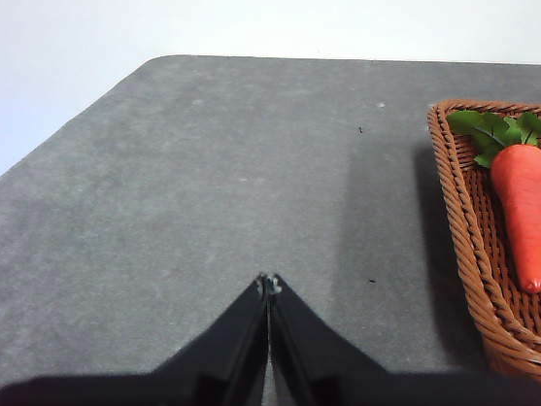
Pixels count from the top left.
[INFO] which farther the orange-red carrot located at 524,211 or the surface at 367,105: the surface at 367,105
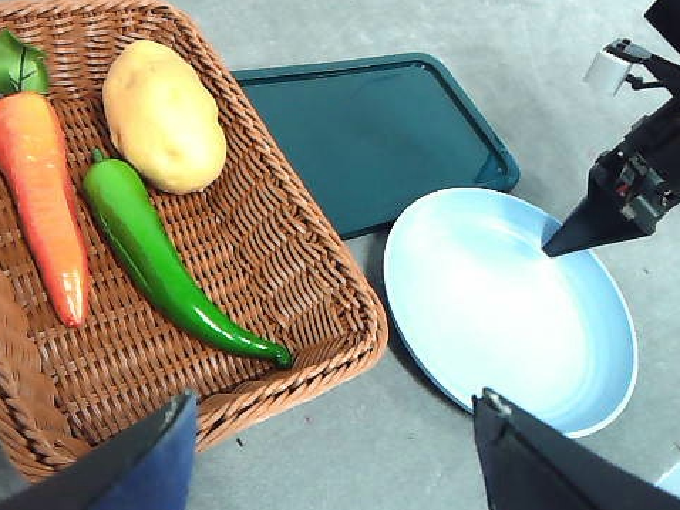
[INFO] which farther the wicker basket located at 285,267 or the surface at 663,388: the surface at 663,388
